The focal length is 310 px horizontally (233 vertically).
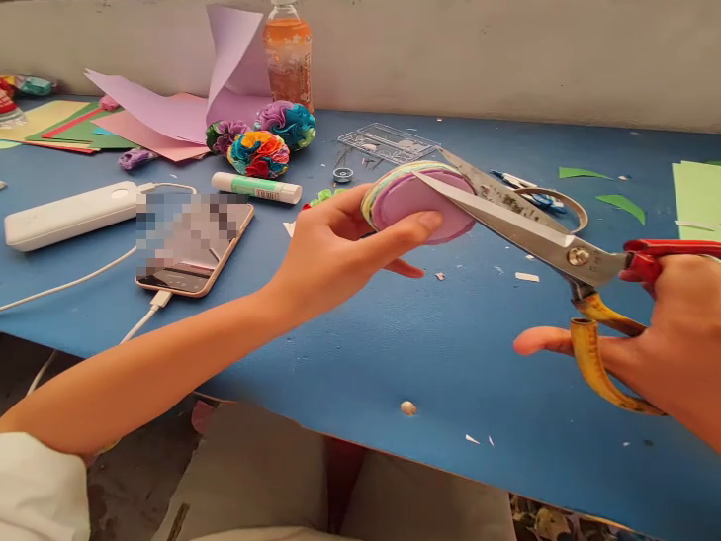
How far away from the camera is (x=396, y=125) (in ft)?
1.634

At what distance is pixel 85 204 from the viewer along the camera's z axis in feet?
0.972

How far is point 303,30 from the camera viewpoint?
1.120ft

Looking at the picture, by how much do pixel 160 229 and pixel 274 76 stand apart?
1.076ft

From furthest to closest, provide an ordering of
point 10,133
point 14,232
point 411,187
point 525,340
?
point 10,133 → point 14,232 → point 525,340 → point 411,187

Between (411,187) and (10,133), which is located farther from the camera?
(10,133)

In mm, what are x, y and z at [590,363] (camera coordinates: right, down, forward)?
(114, 60, 200)

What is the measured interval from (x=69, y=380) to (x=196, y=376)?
0.079 meters

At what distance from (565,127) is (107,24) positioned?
2.950ft

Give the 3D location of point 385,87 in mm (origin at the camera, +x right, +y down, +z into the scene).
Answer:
(44, -420, 517)

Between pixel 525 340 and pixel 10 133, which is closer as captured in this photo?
pixel 525 340

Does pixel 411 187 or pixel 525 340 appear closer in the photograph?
pixel 411 187

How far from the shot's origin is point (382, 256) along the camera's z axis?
6.10 inches

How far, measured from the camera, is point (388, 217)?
6.28 inches

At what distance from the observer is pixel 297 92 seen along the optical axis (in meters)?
0.414

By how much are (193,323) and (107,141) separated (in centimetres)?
50.3

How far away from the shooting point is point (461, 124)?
515 mm

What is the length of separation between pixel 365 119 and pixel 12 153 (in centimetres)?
60.3

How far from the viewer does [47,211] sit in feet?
0.946

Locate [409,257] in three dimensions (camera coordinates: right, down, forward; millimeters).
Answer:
(46, -19, 336)

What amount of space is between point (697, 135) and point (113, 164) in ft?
2.951

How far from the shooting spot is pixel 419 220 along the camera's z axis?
0.507ft

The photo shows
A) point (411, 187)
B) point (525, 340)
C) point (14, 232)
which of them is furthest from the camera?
point (14, 232)
